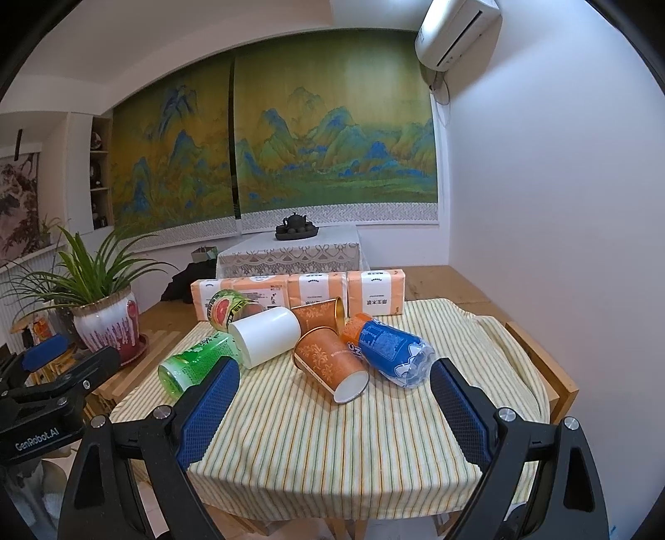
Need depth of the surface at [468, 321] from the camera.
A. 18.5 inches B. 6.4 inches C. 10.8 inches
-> A.
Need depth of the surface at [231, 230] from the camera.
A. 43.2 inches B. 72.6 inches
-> B.
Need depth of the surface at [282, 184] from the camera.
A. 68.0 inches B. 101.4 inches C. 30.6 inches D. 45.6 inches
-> A.
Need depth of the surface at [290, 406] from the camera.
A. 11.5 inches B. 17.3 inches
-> A.
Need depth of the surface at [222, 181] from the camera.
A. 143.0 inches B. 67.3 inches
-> B.
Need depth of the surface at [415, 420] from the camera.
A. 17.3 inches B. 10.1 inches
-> B.
